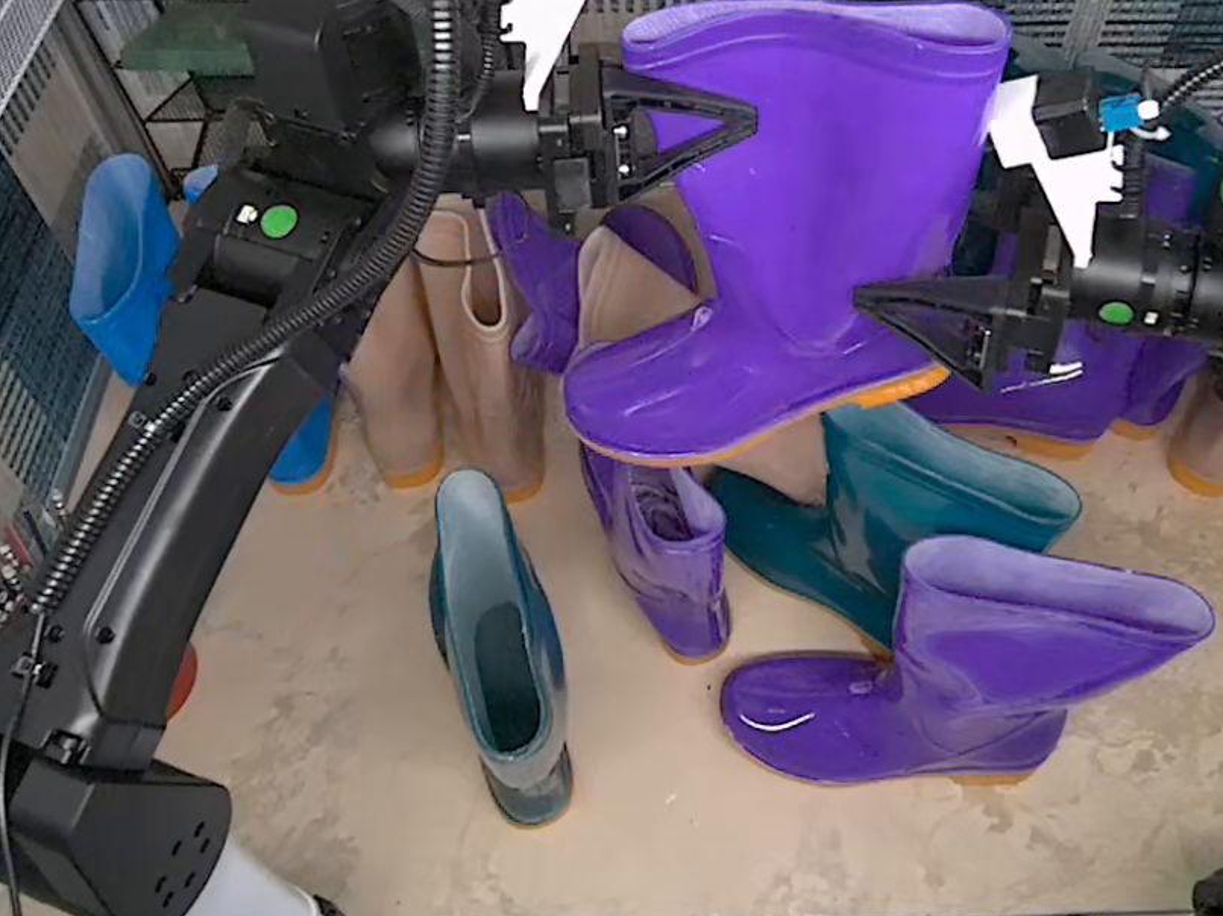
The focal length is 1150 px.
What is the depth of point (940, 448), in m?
0.72
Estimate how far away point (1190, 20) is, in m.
1.14
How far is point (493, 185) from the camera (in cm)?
53.6
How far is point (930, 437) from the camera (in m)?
0.72
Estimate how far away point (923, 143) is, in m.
0.52
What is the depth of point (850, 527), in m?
0.82
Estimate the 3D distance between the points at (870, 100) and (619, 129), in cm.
11.4
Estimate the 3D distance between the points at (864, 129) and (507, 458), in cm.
51.5
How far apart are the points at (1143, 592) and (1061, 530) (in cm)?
5.8
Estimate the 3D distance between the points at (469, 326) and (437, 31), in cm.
43.5
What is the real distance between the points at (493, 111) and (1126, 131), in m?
0.29
